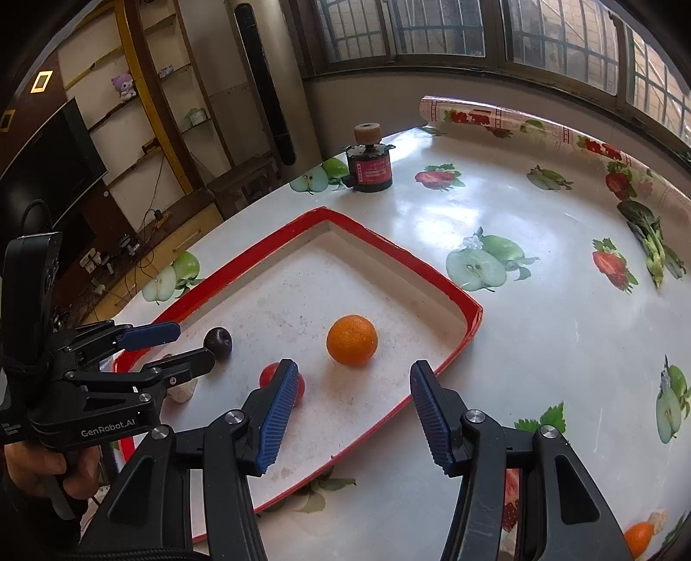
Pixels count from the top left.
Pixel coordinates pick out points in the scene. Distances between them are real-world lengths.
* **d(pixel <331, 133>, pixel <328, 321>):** 2016 mm
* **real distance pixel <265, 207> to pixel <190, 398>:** 256 mm
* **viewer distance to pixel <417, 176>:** 352 mm
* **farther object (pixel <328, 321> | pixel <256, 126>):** pixel <256, 126>
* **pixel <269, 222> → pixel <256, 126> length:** 1897 mm
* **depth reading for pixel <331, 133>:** 1763 mm
